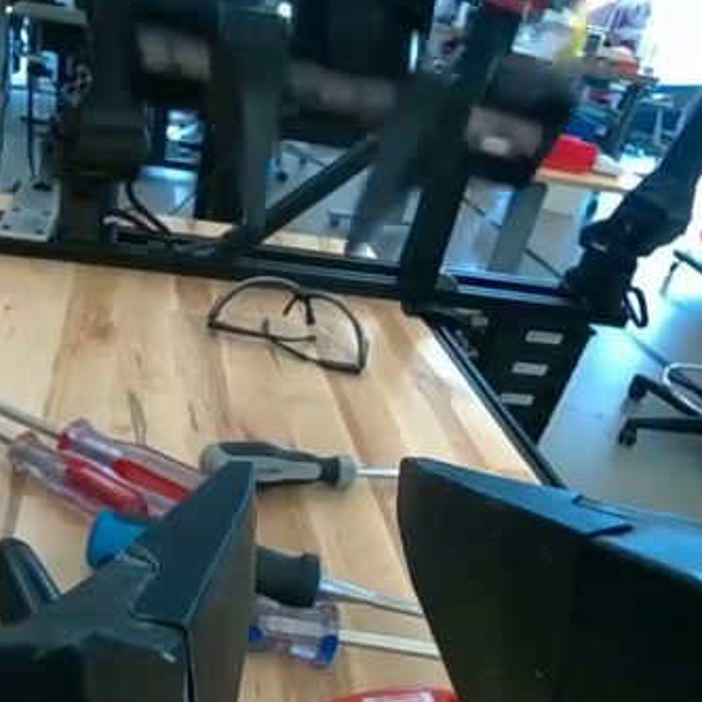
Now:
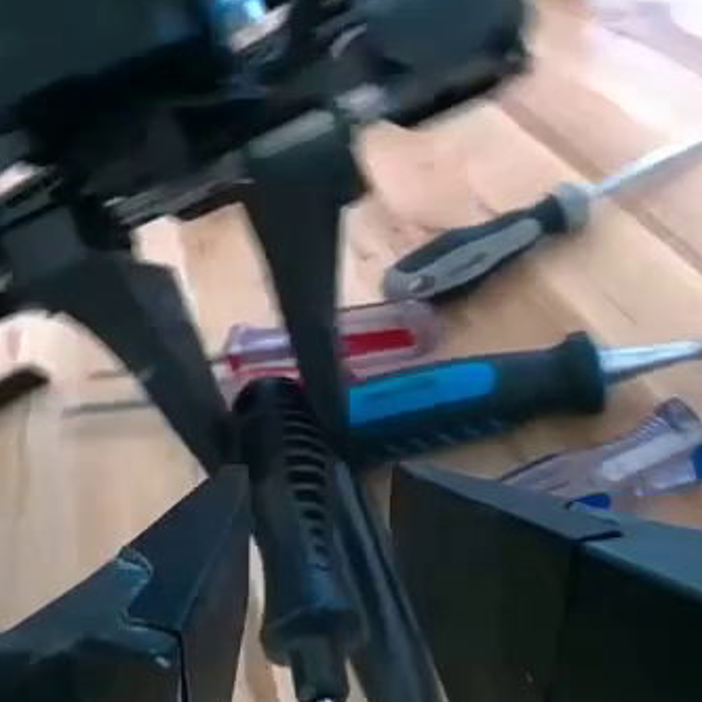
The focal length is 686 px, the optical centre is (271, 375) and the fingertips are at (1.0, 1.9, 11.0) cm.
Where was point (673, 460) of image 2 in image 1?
[311, 639]
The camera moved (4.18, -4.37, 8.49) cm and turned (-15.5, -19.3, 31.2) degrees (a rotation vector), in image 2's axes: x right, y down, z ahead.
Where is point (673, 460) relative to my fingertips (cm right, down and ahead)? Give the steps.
Match in image 1: (311, 639)
Lens distortion: small
Corrected for the turn = (311, 639) rotated by (15.5, 19.3, -31.2) degrees = (629, 341)
Parallax in y = 341 - 460 = -119 px
Pixels from centre = 341 - 375 = -34 px
Depth = (focal length * move down - pixels from centre * move ahead) / parallax = (686 * (-4.37) - (-34) * 8.49) / (-119) = (-2997.82 - (-288.66)) / (-119) = -2709.16 / (-119) = 22.8 cm
Right of the camera ≈ 13.5 cm
Down from the camera ≈ 2.9 cm
From the fingertips = (right, down, depth) - fingertips = (13.5, 2.9, 22.8) - (1.0, 1.9, 11.0) = (12.5, 1.0, 11.8) cm
Would the fingertips close on that exact spot? no
